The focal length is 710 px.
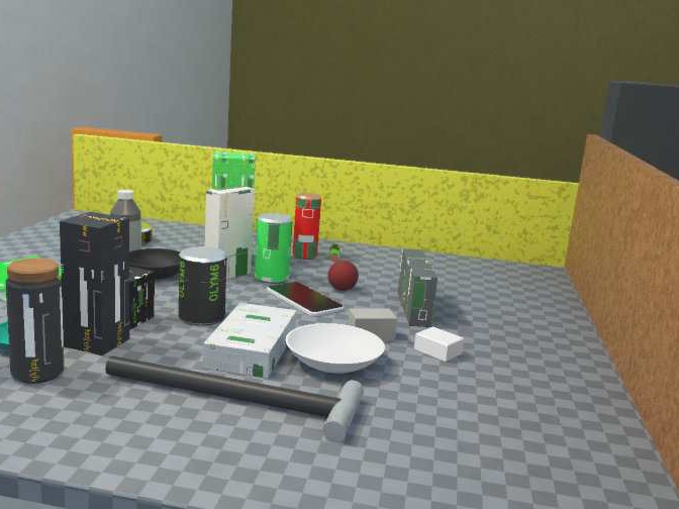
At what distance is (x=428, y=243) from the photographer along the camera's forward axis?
166.3 cm

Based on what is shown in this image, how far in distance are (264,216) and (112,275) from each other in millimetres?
401

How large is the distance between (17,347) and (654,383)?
2.585 feet

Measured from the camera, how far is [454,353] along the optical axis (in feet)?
3.477

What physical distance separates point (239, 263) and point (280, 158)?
1.339 ft

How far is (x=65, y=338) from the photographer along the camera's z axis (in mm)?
981

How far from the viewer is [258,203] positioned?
1.703 metres

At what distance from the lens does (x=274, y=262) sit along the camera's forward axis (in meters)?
1.308

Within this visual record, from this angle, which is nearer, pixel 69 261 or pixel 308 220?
pixel 69 261

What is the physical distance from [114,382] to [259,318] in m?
0.235

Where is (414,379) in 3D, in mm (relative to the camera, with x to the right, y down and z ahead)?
(103, 172, 983)

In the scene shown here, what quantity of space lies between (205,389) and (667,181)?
656mm

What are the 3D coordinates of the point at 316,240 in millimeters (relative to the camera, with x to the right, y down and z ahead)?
(-48, -29, 1490)

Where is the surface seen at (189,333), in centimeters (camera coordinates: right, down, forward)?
(-22.8, 12.0, 106.8)

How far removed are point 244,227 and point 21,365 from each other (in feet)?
1.783

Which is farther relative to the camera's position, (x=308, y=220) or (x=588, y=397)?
(x=308, y=220)

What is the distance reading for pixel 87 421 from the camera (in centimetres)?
80.3

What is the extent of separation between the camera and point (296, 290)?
1.274 metres

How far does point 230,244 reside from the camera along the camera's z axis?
51.60 inches

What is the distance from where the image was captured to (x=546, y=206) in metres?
1.599
